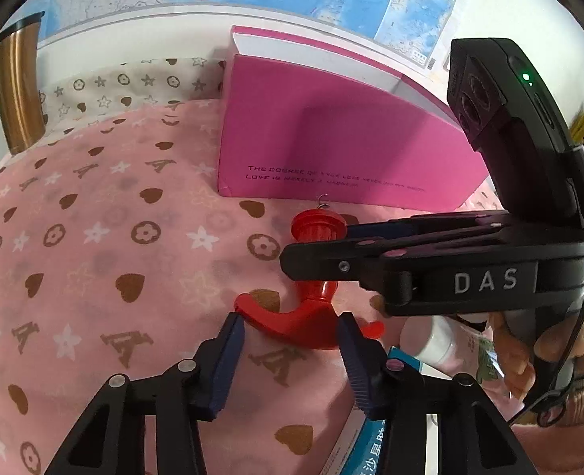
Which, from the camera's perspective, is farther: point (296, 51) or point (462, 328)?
point (296, 51)

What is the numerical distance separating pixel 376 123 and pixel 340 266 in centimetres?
10.8

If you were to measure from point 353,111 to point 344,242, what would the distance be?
0.091 metres

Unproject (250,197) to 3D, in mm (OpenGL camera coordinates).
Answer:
(-32, 31, -185)

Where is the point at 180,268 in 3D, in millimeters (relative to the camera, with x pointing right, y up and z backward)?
(-65, -17, -131)

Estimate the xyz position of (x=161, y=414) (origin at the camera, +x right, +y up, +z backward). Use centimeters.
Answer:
(-3.7, -4.9, -4.9)

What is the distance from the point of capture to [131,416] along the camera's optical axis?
4.9 centimetres

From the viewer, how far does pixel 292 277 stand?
12.2 centimetres

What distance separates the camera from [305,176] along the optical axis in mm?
179

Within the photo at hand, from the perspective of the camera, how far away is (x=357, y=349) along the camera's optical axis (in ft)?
0.277

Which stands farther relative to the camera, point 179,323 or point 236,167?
point 236,167

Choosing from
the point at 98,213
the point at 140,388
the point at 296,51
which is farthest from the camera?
the point at 296,51

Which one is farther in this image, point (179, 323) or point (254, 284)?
point (254, 284)

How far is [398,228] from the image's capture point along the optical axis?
0.485ft

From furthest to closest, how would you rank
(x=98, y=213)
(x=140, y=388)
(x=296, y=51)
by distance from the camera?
(x=296, y=51) → (x=98, y=213) → (x=140, y=388)

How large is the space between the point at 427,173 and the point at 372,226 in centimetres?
9.9

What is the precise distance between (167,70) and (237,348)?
0.360m

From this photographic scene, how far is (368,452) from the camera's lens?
74 millimetres

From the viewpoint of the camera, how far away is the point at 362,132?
0.154 meters

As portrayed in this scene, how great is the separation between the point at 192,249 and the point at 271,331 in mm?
70

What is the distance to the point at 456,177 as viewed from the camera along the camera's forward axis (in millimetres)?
208

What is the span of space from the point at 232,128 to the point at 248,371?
13.4 centimetres

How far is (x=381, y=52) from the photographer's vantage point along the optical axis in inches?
12.69
